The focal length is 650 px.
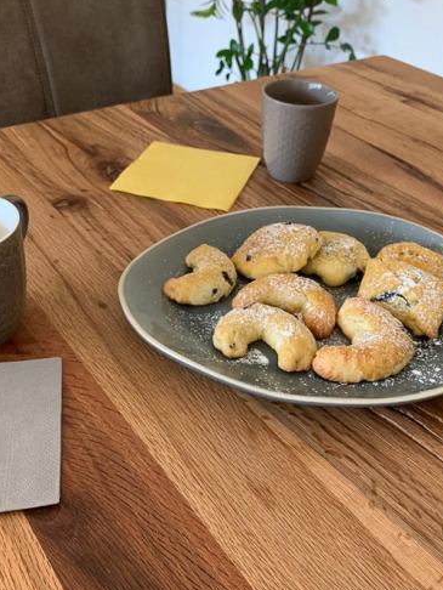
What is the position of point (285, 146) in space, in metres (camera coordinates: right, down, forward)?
(0.08, -0.19, 0.84)

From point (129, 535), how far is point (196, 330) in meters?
0.21

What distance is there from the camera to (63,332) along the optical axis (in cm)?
62

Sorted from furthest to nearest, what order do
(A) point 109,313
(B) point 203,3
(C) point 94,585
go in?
(B) point 203,3 > (A) point 109,313 > (C) point 94,585

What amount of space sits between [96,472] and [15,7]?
3.20 feet

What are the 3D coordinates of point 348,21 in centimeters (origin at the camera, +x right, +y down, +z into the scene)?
(43, -92, 219)

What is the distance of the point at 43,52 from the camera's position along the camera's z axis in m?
1.22

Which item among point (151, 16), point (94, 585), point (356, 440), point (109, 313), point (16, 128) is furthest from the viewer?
point (151, 16)

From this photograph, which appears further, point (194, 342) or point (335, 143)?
point (335, 143)

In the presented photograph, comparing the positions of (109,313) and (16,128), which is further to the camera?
(16,128)

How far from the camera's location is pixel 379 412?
1.80 feet

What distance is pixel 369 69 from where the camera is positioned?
4.18ft

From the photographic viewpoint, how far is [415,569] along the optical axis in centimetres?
43

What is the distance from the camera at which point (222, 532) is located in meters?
0.45

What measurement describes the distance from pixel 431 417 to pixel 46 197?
0.53m

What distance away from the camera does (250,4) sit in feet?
7.93

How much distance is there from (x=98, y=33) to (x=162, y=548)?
1088mm

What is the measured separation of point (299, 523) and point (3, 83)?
39.9 inches

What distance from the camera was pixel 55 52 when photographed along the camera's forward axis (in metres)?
1.23

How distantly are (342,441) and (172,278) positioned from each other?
24 cm

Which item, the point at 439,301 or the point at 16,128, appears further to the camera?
the point at 16,128

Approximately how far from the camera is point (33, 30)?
46.9 inches

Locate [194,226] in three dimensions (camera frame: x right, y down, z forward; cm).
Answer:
(-3, -8, 73)
